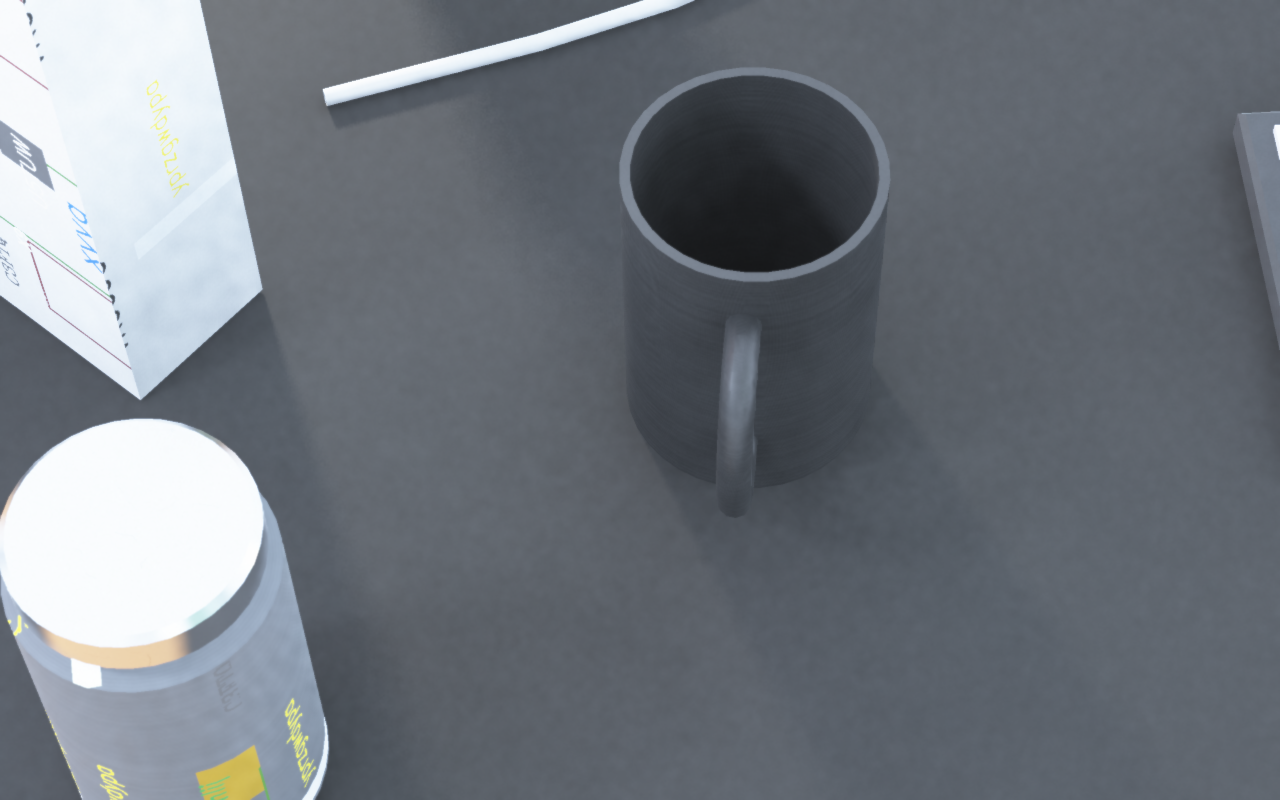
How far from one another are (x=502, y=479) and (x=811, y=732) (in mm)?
124

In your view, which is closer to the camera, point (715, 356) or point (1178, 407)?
point (715, 356)

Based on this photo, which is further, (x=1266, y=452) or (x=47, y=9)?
(x=1266, y=452)

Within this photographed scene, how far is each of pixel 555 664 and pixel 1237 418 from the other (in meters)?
0.223

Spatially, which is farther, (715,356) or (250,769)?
(715,356)

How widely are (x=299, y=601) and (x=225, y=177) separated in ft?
0.419

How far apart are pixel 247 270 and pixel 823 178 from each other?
7.27 inches

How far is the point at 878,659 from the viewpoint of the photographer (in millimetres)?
816

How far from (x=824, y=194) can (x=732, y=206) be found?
3.2 cm

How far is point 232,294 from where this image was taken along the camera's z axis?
87.7 centimetres

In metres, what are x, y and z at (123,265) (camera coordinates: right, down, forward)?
(-0.150, -0.039, 0.819)

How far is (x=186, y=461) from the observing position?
2.295ft

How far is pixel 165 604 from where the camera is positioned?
677 mm

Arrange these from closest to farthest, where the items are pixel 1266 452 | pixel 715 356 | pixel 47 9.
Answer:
pixel 47 9
pixel 715 356
pixel 1266 452

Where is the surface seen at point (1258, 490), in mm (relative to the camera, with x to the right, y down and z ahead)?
(185, 27, 845)

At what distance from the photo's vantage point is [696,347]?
0.792m

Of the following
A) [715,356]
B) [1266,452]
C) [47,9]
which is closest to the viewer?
[47,9]

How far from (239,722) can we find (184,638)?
47mm

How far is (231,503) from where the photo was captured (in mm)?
693

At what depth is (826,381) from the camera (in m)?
0.812

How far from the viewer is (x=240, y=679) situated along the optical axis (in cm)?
70.3

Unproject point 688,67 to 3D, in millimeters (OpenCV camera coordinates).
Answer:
(16, -111, 939)

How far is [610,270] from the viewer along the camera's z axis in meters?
0.893
